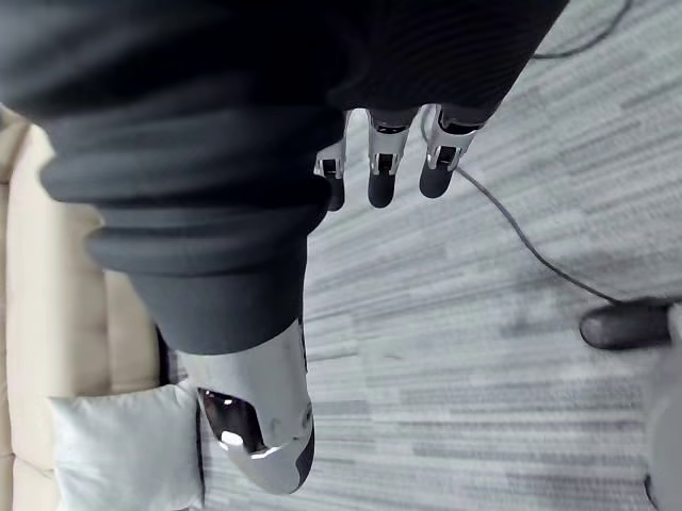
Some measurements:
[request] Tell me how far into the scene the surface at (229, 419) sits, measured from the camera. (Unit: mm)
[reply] approximately 77 mm
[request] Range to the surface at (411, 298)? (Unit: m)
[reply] approximately 0.679 m
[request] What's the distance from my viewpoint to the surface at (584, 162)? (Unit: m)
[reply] approximately 0.532 m
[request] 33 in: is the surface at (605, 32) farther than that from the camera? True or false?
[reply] false
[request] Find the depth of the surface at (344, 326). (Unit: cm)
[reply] approximately 77.6 cm
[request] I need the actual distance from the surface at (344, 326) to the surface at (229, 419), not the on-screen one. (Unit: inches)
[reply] approximately 27.9 in
